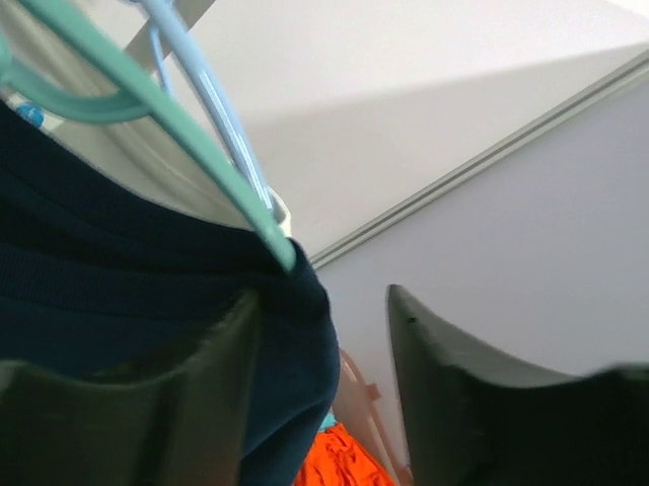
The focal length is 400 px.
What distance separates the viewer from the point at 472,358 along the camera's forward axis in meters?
0.080

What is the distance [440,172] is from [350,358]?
1.483ft

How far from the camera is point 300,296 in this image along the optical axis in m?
0.137

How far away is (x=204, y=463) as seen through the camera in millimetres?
83

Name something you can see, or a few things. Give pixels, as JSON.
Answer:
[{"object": "teal hanger", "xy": [203, 152]}, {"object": "pale blue hanger", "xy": [208, 101]}]

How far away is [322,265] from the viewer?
3.299 ft

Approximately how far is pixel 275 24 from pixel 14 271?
356 mm

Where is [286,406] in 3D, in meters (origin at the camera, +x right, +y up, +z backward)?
(-0.015, -0.058, -0.142)

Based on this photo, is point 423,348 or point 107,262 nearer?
point 423,348

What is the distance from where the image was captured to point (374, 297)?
924mm

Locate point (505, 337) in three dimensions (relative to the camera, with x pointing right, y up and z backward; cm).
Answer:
(34.7, -17.9, -77.0)

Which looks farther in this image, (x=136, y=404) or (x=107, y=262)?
(x=107, y=262)

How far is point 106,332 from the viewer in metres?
0.138

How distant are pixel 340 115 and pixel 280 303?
0.466 metres

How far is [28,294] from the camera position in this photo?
0.416 feet

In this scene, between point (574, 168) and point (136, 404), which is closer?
point (136, 404)

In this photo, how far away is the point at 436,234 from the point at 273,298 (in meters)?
0.782

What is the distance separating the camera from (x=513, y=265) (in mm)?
785
